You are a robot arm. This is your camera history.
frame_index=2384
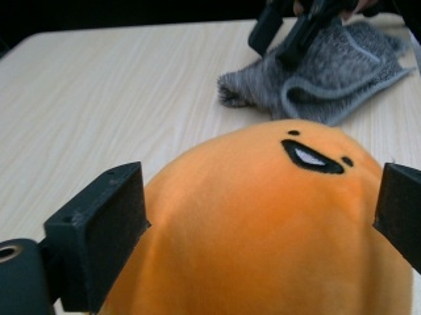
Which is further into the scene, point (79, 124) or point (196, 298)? Between point (79, 124) and point (196, 298), the object deeper in the scene is point (79, 124).
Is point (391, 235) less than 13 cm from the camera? Yes
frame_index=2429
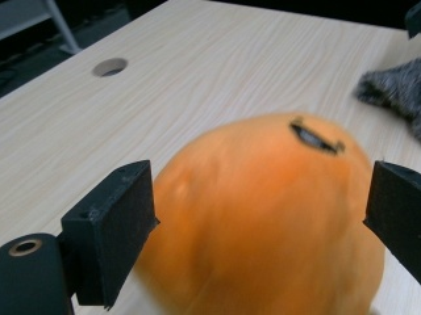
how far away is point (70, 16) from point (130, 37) The 3D distance between point (130, 37) and point (70, 16) comes to 175.0 cm.
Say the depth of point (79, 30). Measured from the camera, point (79, 30) is 203.7 cm away.
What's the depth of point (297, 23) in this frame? The distance from the camera to point (297, 23) is 43.0 cm.
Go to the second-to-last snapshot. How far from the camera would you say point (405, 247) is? From the lens, point (405, 247) is about 8.2 cm away.
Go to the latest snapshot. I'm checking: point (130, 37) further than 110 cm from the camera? No
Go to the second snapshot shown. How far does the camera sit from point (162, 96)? Measured from the camera, point (162, 96) is 35.3 cm away.
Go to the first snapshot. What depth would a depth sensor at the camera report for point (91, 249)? In camera coordinates, point (91, 249) has a depth of 6.8 cm.
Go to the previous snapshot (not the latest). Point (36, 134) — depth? Along the camera's viewing axis, point (36, 134) is 33.9 cm out.
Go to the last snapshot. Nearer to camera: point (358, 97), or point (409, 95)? Looking at point (358, 97) and point (409, 95), the camera sits closer to point (409, 95).
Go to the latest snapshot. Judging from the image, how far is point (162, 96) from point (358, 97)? From point (162, 96) to point (358, 97) it is 22.6 cm.
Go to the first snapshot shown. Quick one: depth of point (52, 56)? Relative to the camera, point (52, 56) sits at a depth of 45.8 cm.
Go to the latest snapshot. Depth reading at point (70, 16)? The distance from the camera to point (70, 16) is 188.8 cm.
